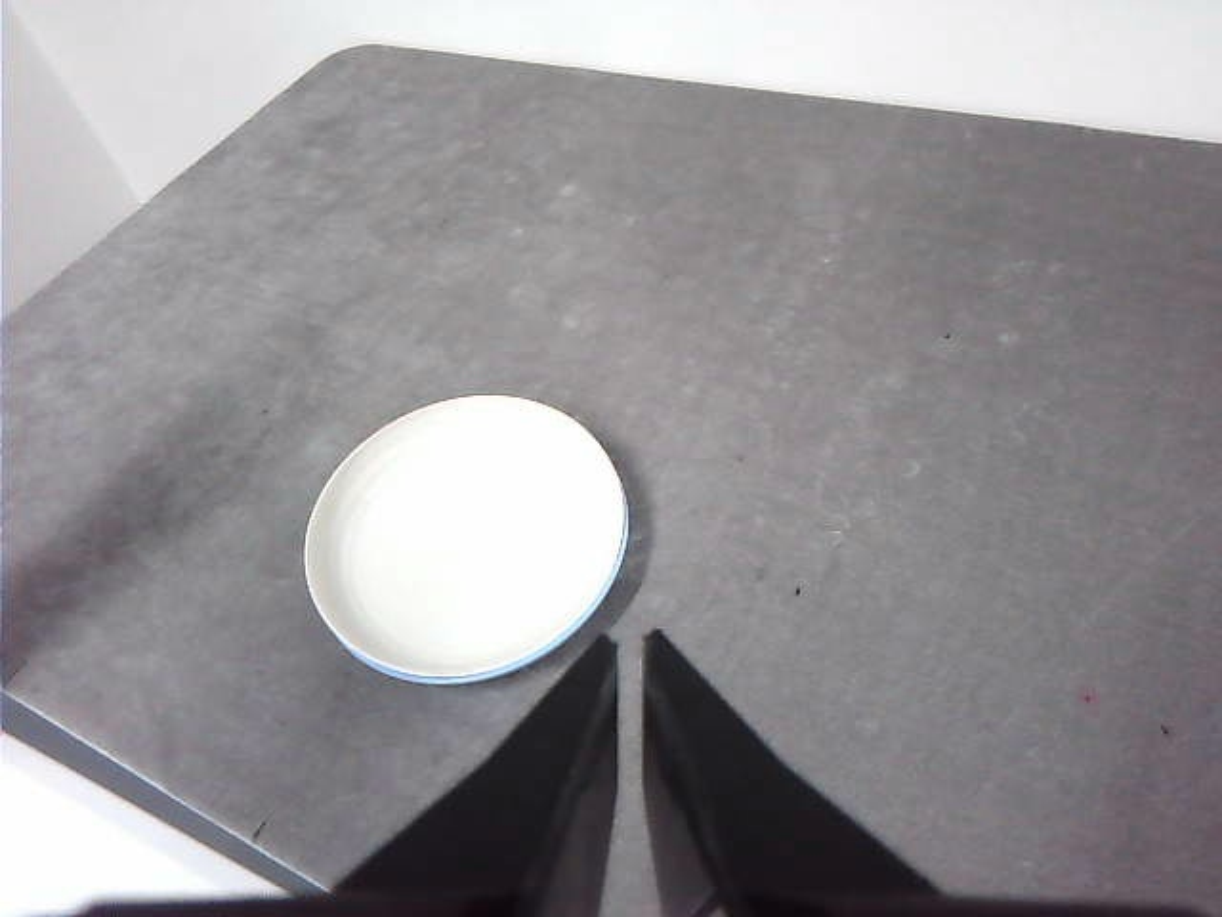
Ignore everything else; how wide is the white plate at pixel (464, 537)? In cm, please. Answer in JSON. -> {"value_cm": 20.0}
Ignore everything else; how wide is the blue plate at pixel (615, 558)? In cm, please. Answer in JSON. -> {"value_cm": 20.2}
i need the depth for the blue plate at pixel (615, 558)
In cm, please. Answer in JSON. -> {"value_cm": 52.6}
